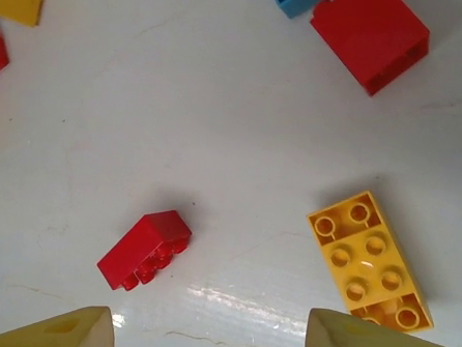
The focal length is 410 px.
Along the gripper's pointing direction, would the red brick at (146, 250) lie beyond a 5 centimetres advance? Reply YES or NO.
YES

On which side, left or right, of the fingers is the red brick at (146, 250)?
Left

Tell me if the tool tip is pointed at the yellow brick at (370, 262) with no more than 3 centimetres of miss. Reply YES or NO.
NO

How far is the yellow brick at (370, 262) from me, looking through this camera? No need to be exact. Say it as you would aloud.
Eighteen centimetres

